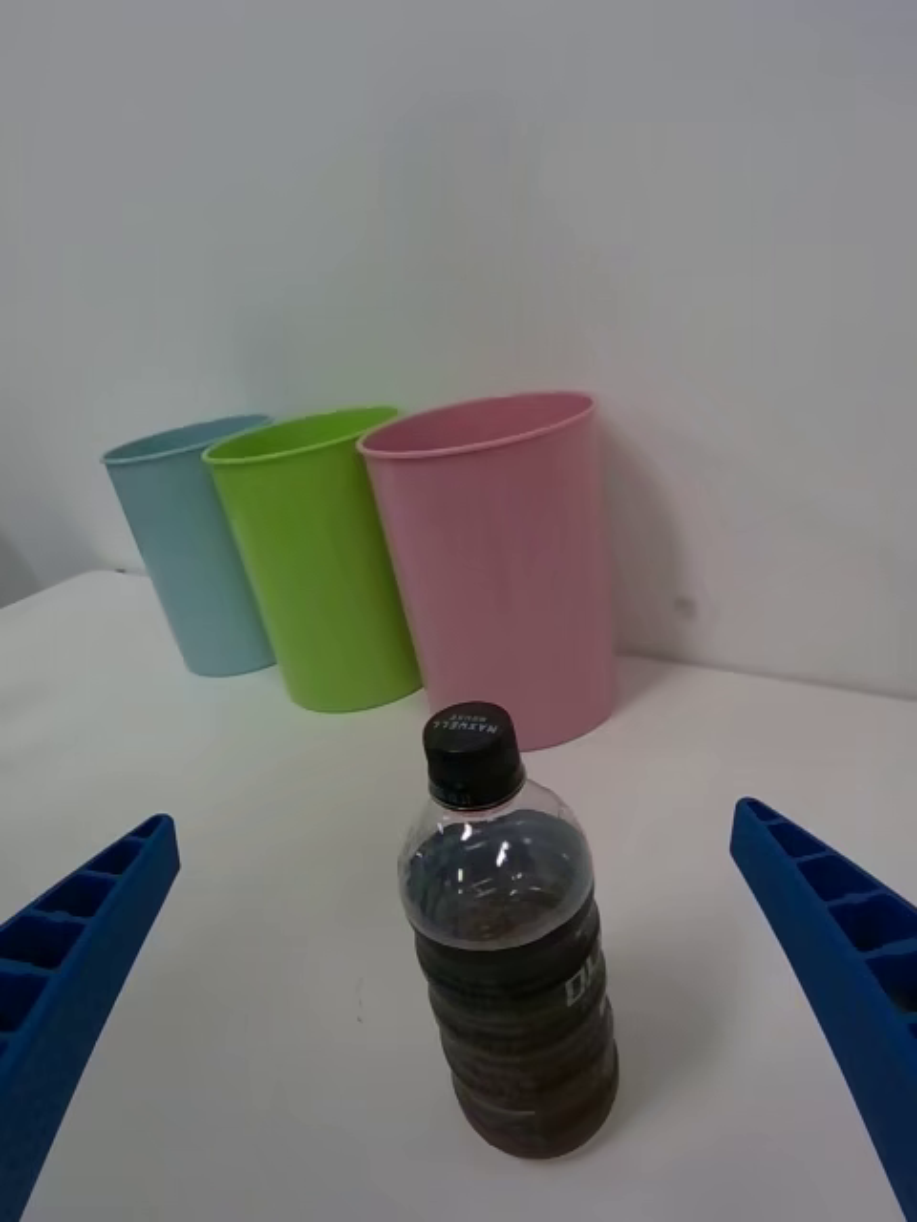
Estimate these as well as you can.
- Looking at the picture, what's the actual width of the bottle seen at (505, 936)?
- About 6.5 centimetres
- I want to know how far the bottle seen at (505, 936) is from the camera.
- About 23.9 centimetres
